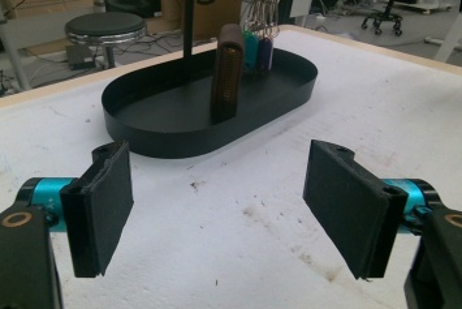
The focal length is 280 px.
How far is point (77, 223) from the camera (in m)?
0.07
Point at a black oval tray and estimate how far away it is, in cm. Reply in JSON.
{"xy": [133, 117], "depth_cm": 32.4}
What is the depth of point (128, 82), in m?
0.35
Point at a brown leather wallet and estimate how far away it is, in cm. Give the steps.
Location: (227, 72)
Edge pixels: (215, 73), (241, 76)
Apparent span = √((241 − 215)² + (76 − 73)²) = 26 px
True span ≈ 2.5 cm
Depth = focal length × true span / apparent span = 280 × 2.5 / 26 = 26.9 cm
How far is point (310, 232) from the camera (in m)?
0.21
